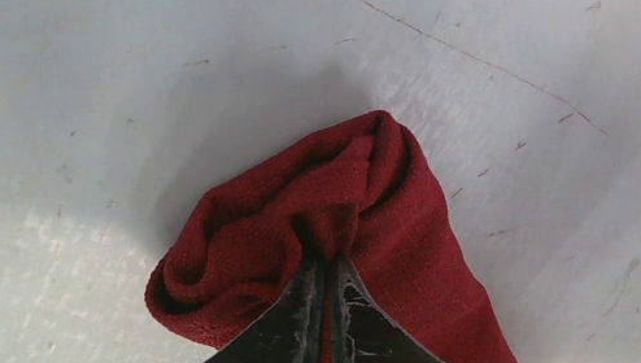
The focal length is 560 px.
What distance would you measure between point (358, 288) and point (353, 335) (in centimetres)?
2.7

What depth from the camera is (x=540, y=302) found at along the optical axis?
252mm

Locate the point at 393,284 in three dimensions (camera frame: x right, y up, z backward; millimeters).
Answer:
(22, -32, -169)

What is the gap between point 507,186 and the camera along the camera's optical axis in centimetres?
19.1

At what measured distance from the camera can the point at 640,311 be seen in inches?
12.66

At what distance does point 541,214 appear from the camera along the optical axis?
0.690 ft

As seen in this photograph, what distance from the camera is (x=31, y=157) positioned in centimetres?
11.1

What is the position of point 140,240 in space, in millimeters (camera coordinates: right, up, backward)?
(-43, -14, -134)

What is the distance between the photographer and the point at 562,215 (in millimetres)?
219

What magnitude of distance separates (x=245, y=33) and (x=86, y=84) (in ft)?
0.110

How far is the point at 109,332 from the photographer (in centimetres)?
14.4

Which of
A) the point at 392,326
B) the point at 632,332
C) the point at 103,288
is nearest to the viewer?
the point at 392,326

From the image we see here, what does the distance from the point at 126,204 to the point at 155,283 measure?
0.022 meters

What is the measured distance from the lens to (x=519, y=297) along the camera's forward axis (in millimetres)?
239

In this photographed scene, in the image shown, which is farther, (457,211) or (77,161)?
(457,211)

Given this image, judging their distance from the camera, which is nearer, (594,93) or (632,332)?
(594,93)

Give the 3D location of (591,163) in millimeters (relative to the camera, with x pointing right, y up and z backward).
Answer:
(103, 7, -208)

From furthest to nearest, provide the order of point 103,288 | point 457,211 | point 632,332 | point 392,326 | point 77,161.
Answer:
point 632,332, point 457,211, point 103,288, point 77,161, point 392,326

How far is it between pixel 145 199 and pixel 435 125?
0.081 metres

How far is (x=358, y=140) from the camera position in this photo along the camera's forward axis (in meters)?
0.140

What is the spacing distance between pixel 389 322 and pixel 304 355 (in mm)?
21

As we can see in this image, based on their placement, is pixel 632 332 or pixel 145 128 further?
pixel 632 332

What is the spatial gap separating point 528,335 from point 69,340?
0.687 feet
